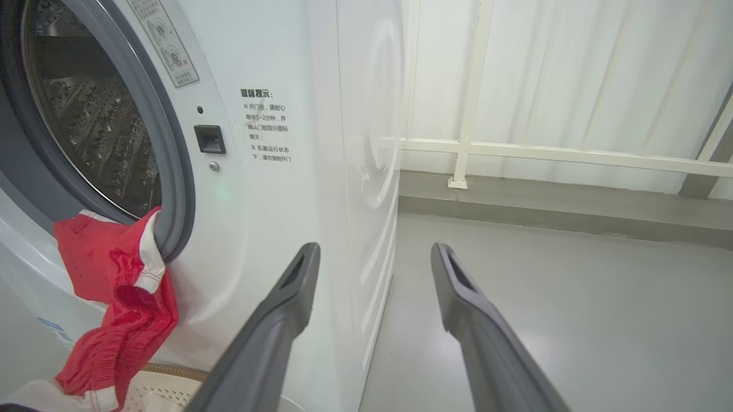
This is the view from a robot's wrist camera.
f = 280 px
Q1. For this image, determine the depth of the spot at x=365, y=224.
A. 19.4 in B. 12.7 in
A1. B

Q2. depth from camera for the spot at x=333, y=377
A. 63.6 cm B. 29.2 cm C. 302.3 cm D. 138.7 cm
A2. B

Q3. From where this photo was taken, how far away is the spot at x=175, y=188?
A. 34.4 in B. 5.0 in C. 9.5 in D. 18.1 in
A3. C

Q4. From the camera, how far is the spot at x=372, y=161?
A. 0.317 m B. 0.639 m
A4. A

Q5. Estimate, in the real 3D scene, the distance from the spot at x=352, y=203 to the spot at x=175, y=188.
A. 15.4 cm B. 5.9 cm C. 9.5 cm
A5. A

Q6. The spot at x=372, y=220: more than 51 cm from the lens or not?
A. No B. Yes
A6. A

